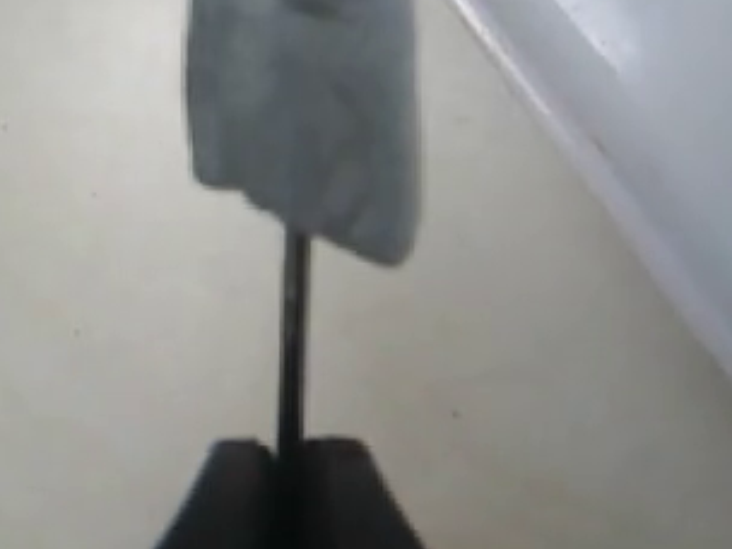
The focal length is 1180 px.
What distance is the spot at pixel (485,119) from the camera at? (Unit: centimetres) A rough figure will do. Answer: 29 centimetres
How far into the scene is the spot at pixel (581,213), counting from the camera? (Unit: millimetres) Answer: 279 millimetres
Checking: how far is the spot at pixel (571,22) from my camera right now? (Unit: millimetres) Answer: 287 millimetres
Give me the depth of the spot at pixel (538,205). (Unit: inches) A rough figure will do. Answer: 11 inches
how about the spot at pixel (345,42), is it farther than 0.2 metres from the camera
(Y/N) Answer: N
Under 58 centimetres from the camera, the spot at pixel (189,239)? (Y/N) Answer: Y
